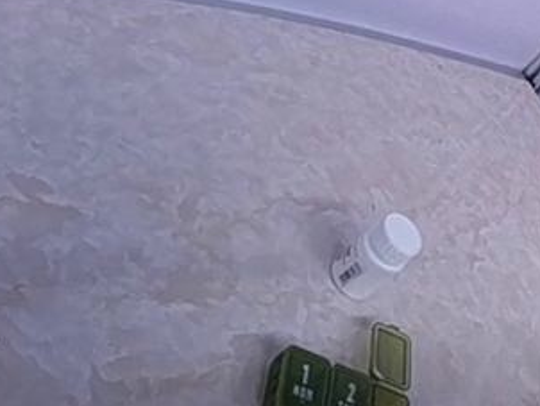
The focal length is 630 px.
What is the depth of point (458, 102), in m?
0.604
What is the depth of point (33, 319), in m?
0.313
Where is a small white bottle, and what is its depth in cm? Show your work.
Position in the image: (379, 254)
Endpoints: (361, 238), (391, 276)
Apparent size = √((391 − 361)² + (276 − 238)²) = 48 px
Real size ≈ 3.0 cm
Distance from the camera = focal length × real size / apparent size = 630 × 3.0 / 48 = 39.4 cm
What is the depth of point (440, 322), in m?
0.422
